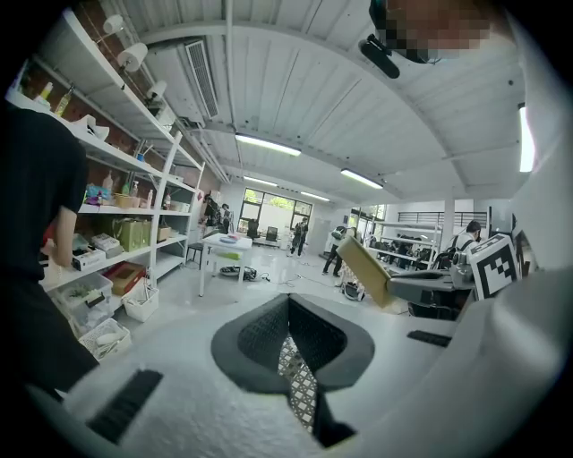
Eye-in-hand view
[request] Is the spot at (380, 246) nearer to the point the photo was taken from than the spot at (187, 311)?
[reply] no
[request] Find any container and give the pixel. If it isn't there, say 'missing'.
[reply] (365, 267)
